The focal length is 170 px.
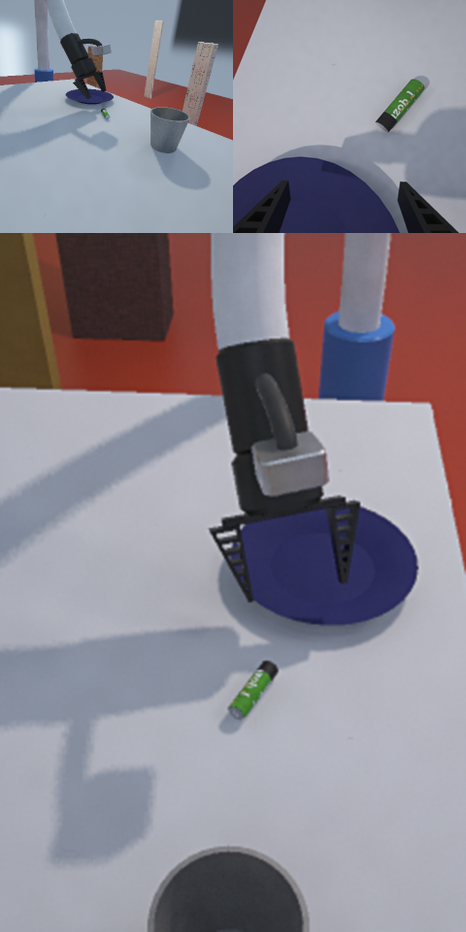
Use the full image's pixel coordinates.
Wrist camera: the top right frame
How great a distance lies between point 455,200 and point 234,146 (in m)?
0.198

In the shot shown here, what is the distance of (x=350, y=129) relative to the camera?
0.159m

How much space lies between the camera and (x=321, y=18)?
19.1cm

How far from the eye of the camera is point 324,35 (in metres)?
0.185

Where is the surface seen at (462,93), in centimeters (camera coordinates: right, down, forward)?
(9.9, -2.0, 15.9)

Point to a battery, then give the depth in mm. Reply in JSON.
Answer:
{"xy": [400, 105], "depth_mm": 146}

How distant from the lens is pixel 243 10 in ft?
4.383

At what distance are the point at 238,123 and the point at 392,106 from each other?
5.85 inches

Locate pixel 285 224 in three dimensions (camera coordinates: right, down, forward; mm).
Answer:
(-53, 88, 140)

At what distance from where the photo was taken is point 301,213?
0.462 feet

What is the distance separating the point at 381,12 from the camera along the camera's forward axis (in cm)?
18.7

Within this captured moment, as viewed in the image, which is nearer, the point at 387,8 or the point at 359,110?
the point at 359,110

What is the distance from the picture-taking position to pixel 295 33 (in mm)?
190

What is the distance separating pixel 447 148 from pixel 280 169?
13.9 centimetres

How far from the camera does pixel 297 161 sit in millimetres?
140

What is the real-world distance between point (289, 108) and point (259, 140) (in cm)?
4.2
